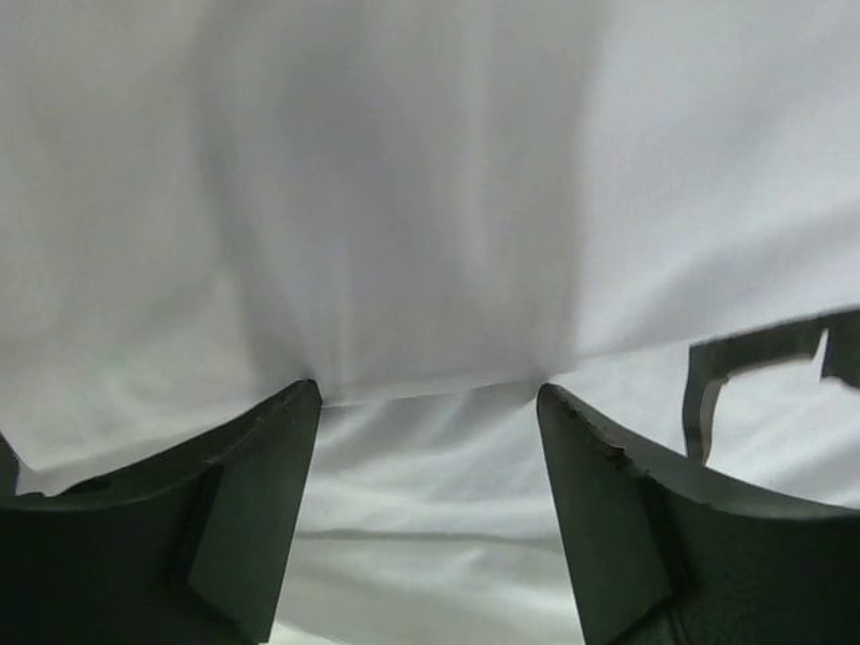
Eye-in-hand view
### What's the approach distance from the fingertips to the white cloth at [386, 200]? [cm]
Approx. 2.4cm

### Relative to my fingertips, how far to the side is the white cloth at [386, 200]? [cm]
Left by 0.9cm

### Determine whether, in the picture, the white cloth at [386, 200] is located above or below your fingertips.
Above

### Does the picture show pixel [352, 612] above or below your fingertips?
Below

